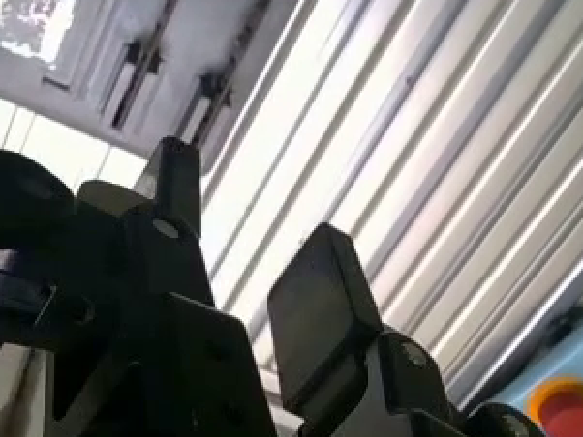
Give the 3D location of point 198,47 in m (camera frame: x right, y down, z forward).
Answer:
(-0.042, -0.076, 0.343)

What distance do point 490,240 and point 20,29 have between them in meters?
0.258

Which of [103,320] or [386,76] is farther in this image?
[386,76]

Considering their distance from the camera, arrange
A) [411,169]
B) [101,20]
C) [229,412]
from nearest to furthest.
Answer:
[229,412] → [101,20] → [411,169]

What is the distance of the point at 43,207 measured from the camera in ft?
0.332

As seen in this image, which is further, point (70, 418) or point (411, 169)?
point (411, 169)

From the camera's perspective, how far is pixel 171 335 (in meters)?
0.086

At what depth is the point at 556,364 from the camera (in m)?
0.424

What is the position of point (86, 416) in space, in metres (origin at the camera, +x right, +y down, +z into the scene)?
(-0.025, 0.024, 0.091)

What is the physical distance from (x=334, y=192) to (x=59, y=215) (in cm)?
29.7

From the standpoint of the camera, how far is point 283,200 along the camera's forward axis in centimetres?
39.5

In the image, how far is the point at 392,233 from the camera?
40.9 cm

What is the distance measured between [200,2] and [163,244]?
24.6 centimetres

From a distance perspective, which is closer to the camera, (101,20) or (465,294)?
(101,20)

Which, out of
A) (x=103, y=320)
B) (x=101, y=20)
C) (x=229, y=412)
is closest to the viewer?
(x=229, y=412)

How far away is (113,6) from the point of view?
33.0 centimetres

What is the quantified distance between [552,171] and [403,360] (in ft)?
1.010

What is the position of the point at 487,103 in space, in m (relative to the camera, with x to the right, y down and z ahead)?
(0.093, -0.055, 0.380)

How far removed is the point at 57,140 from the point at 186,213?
0.869ft

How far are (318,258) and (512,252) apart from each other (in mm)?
297

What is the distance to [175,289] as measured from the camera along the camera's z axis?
0.331 feet

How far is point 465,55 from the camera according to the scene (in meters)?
0.367

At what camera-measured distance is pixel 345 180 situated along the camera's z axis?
15.45 inches
